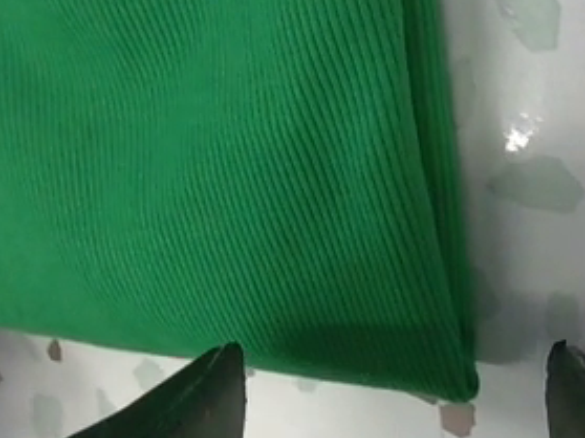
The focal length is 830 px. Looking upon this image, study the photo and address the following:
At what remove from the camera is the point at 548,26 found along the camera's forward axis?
4.95 inches

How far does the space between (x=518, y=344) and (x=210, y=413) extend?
0.061 meters

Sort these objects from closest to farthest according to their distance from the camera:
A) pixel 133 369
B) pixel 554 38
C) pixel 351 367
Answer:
pixel 554 38 < pixel 351 367 < pixel 133 369

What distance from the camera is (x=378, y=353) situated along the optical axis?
14.9 cm

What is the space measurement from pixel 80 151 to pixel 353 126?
0.222 feet

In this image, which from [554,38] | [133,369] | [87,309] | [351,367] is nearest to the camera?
[554,38]

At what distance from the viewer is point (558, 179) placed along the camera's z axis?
13.3 centimetres

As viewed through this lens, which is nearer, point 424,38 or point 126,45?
point 424,38

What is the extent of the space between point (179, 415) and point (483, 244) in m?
0.066

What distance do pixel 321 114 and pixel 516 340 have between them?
0.056 m

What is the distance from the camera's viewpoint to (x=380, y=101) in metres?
0.129

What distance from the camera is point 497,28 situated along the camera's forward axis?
0.431ft

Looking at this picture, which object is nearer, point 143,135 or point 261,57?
point 261,57

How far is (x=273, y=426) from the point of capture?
0.204 meters

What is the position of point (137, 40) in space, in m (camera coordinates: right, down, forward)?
(-0.028, -0.033, 0.160)

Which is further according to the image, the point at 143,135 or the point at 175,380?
the point at 143,135

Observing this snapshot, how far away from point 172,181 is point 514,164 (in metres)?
0.065

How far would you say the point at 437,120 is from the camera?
0.137m

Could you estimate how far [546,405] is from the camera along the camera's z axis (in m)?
0.150

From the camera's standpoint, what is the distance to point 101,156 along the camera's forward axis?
0.174 m

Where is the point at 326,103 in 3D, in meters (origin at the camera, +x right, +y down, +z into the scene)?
(0.006, -0.018, 0.134)

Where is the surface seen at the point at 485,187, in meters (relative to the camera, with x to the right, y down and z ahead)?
(0.034, -0.006, 0.143)

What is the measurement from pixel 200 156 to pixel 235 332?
1.39 inches
